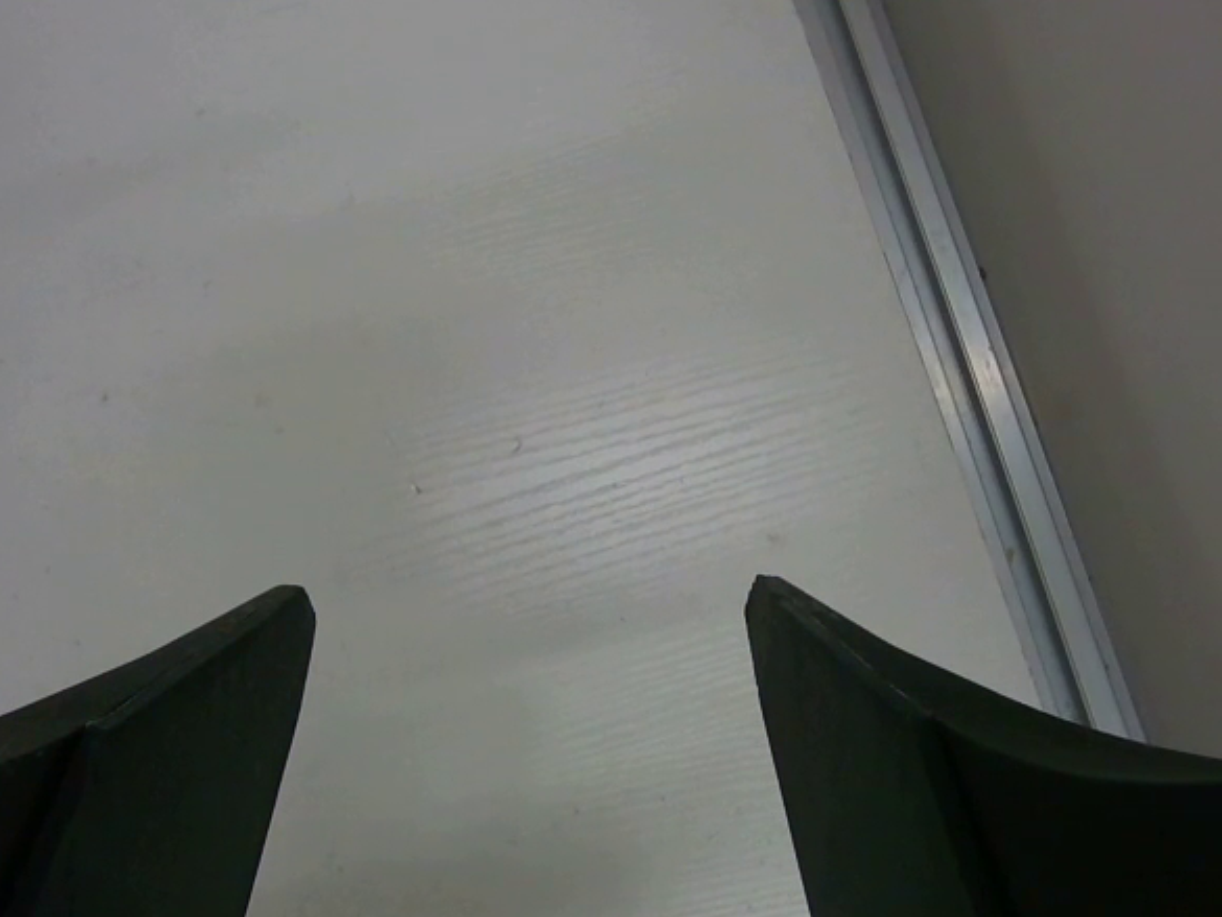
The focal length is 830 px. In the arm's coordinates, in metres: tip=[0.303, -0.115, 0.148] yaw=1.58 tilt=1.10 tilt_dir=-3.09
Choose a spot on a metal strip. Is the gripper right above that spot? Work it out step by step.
Metal strip: pixel (1016, 498)
Spot straight below the gripper: (581, 637)
Error right in the picture ≈ 0.152 m
Error up in the picture ≈ 0.047 m
Picture right, in the arm's axes = (cos(yaw), sin(yaw)) = (cos(1.58), sin(1.58)) = (-0.009, 1.000)
Picture up, in the arm's axes = (-sin(yaw), cos(yaw)) = (-1.000, -0.009)
Move = error right × picture right + error up × picture up = 0.152 × (-0.009, 1.000) + 0.047 × (-1.000, -0.009) = (-0.048, 0.152) m
Target = tip + move = (0.303, -0.115) + (-0.048, 0.152) = (0.255, 0.037) m
Length of the move = √((-0.048)² + 0.152²) = 0.159 m
Lined up (within 0.02 m)? 0.159 ≥ 0.02, so no
